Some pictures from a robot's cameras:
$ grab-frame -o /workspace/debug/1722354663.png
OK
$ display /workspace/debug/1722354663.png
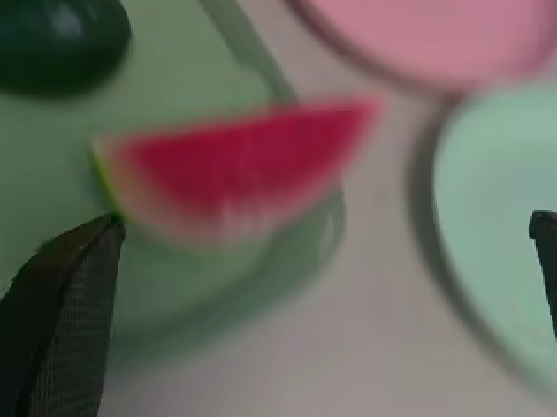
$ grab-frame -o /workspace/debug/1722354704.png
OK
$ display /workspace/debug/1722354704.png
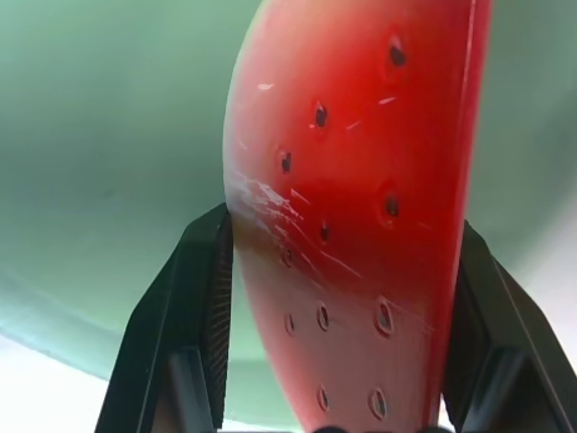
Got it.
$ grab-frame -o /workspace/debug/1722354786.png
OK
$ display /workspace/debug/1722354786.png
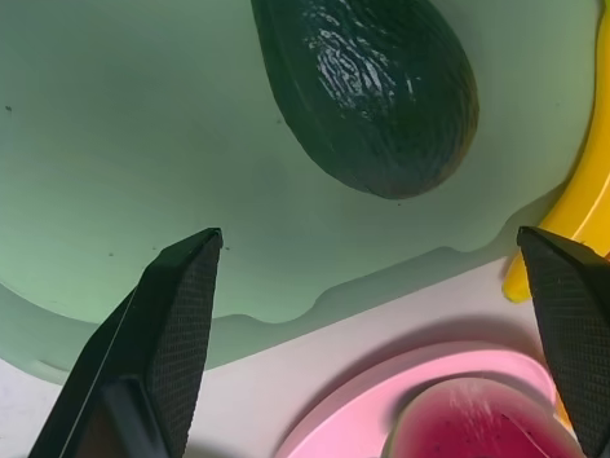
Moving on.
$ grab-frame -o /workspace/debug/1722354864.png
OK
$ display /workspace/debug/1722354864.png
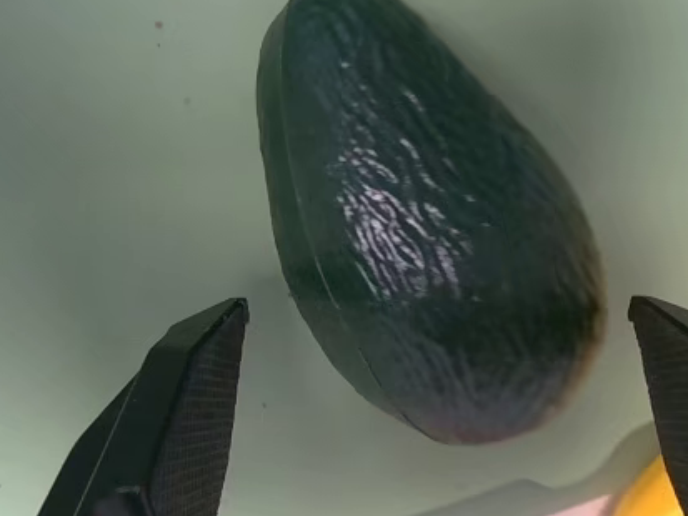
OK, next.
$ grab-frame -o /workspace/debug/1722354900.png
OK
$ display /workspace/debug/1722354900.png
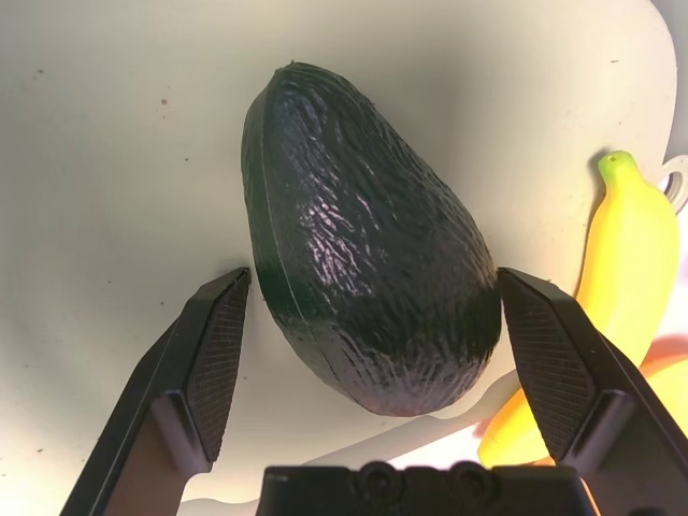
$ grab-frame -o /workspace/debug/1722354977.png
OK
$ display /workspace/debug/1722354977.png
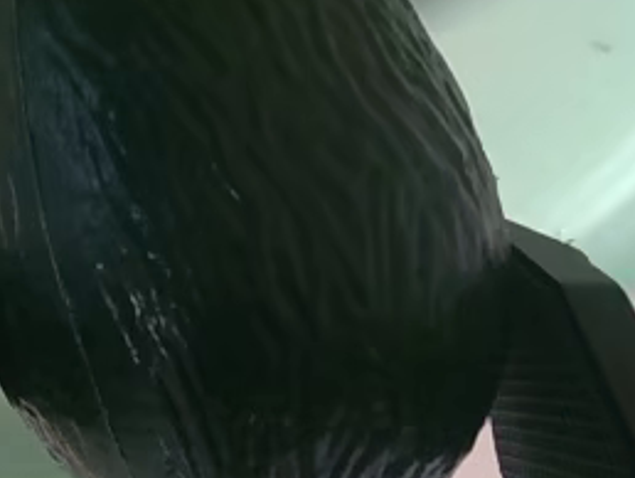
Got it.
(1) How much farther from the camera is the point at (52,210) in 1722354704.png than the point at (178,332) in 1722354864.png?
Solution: 48 mm
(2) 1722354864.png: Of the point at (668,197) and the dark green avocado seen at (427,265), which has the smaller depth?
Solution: the dark green avocado seen at (427,265)
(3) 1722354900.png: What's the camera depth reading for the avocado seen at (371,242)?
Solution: 89 mm
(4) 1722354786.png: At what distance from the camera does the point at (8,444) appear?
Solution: 227 mm
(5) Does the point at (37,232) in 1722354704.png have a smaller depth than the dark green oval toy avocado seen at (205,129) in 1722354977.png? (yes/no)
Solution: no
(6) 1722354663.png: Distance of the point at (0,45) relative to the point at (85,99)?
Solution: 48 mm
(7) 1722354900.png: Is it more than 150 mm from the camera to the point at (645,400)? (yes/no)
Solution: no
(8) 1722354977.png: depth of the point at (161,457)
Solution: 93 mm
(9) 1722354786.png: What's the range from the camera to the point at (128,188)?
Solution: 186 mm
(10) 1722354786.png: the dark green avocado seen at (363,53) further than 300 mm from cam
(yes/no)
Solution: no
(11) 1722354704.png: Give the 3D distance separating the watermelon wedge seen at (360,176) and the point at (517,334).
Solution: 38 mm
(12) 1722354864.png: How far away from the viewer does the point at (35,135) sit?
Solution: 134 mm
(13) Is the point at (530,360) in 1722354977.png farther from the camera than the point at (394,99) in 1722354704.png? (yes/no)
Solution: yes
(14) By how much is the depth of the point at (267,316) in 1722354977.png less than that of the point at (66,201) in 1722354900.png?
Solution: 23 mm
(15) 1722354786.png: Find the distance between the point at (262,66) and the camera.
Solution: 177 mm
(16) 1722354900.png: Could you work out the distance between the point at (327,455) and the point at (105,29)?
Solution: 172 mm
